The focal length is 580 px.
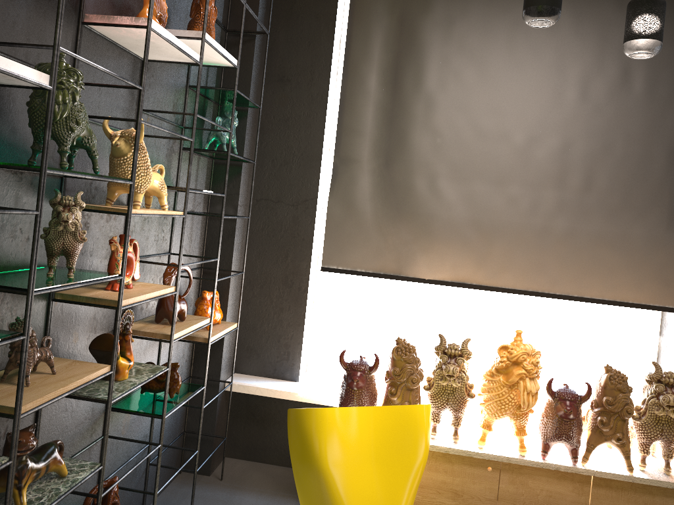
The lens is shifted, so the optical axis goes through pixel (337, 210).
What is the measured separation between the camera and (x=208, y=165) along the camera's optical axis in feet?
11.5

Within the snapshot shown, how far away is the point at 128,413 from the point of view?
2.58 m

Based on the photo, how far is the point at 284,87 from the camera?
3863 mm

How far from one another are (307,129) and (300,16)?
2.49 ft

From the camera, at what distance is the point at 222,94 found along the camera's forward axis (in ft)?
10.6

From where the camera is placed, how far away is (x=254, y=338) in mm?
3856

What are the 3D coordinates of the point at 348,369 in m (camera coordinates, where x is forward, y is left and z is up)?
(3.10, -0.06, -0.85)

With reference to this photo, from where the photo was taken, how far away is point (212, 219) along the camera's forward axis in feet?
11.8

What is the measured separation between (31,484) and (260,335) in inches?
80.6

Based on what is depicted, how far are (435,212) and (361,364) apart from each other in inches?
43.9

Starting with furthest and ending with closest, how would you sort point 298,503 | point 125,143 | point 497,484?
point 298,503
point 497,484
point 125,143

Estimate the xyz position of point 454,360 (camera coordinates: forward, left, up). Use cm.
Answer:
(305, -62, -78)

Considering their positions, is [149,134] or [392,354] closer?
[149,134]

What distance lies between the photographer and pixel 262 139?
153 inches

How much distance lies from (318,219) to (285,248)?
1.00ft

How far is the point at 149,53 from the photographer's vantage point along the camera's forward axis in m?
2.47

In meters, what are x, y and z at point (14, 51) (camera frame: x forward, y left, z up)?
(1.79, 0.99, 0.49)

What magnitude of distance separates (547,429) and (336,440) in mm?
1271

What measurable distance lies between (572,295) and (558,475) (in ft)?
3.53

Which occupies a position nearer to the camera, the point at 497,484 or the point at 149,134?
the point at 149,134

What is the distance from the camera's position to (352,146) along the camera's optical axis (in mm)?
3796

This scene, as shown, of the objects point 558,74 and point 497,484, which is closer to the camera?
point 497,484

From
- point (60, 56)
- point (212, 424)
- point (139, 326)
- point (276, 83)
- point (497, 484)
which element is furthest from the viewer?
point (276, 83)
